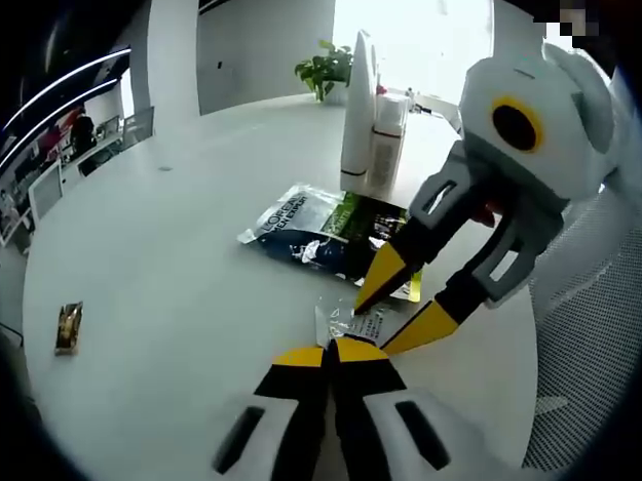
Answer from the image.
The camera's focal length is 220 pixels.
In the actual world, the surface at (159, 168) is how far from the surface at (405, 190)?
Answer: That's roughly 17.7 inches.
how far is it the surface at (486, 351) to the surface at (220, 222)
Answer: The distance is about 10.4 inches.
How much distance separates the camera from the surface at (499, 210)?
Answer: Somewhere near 4.2 inches.
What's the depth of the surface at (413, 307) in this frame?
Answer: It's roughly 5.6 inches from the lens.
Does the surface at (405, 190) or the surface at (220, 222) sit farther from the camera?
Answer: The surface at (405, 190) is further.
